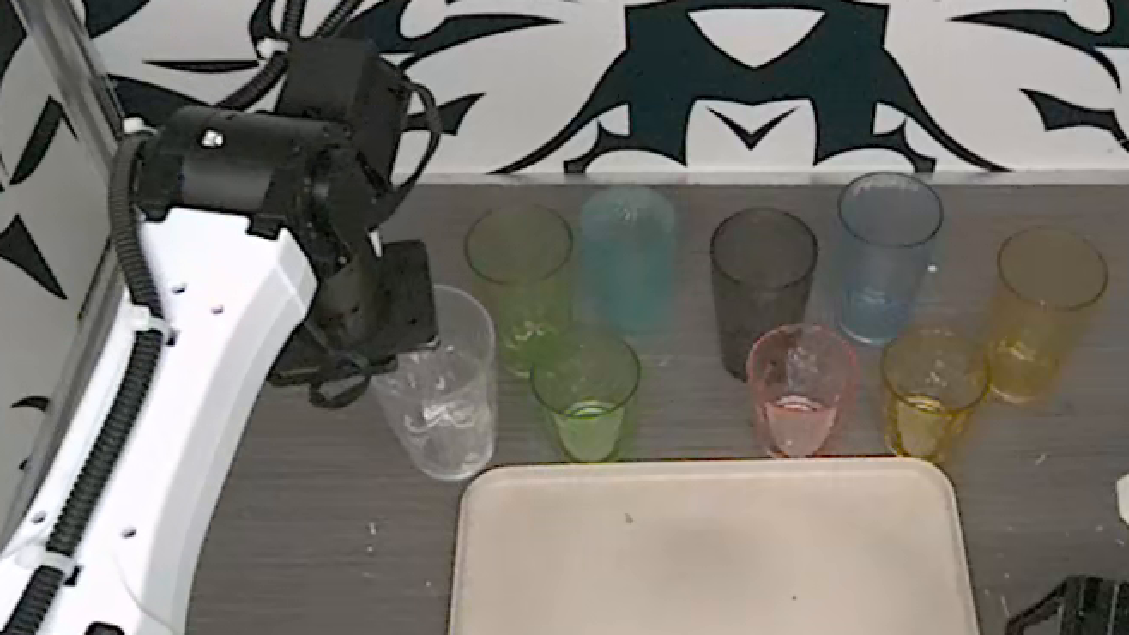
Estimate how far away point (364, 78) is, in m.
0.65
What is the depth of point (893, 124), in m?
1.25
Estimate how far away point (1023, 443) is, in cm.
106.2
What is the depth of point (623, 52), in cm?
118.3
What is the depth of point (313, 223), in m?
0.56
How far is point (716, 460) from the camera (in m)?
1.03
